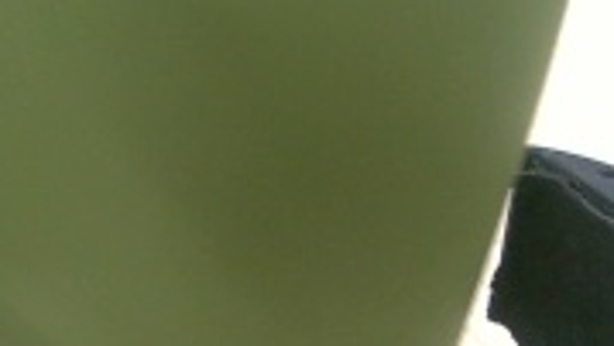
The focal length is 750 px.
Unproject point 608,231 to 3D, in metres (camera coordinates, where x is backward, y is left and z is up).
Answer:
(-0.087, -0.031, -0.006)

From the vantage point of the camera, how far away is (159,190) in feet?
0.199

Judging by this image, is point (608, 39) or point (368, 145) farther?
point (608, 39)

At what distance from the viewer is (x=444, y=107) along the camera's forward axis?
63mm

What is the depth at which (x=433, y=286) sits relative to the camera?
0.259ft

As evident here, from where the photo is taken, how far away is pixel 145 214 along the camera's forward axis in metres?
0.062

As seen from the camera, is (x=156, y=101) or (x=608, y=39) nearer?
(x=156, y=101)

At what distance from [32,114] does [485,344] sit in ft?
0.631

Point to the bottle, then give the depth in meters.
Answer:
[231,66], 0.054 meters

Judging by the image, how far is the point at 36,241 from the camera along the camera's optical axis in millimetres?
66

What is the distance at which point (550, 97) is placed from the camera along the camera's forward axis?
34.9 cm

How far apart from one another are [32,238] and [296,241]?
2.4cm

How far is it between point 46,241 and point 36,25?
0.022 meters

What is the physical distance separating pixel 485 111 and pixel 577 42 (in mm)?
353

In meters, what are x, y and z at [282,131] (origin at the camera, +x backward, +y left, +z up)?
(-0.059, 0.002, 0.003)

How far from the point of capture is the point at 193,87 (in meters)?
0.055

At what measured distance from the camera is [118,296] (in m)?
0.068
